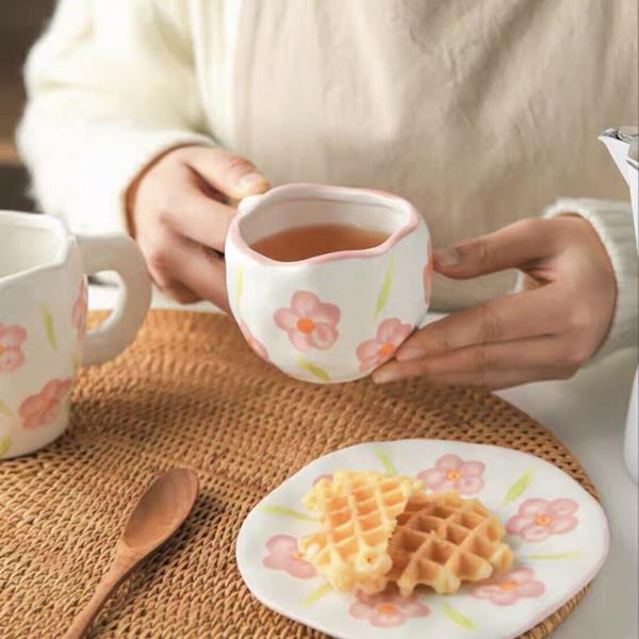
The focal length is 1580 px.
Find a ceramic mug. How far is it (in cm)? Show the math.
Position in the image: (331, 284)
Edge pixels: (227, 289), (431, 276)
Apparent span = √((431 − 227)² + (289 − 276)²) = 204 px
Real span ≈ 9.1 cm
Depth = focal length × real span / apparent span = 1580 × 9.1 / 204 = 70.5 cm
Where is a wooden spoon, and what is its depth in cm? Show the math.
Position in the image: (143, 535)
Edge pixels: (70, 637), (190, 471)
Apparent span = √((190 − 70)² + (637 − 471)²) = 205 px
Real span ≈ 9.3 cm
Depth = focal length × real span / apparent span = 1580 × 9.3 / 205 = 71.7 cm
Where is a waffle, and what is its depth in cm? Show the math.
Position in the image: (445, 543)
Edge pixels: (389, 553), (504, 534)
Apparent span = √((504 − 389)² + (553 − 534)²) = 117 px
Real span ≈ 5.1 cm
Depth = focal length × real span / apparent span = 1580 × 5.1 / 117 = 68.9 cm
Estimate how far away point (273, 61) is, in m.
0.919
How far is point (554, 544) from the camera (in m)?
0.694
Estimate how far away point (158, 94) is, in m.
0.985
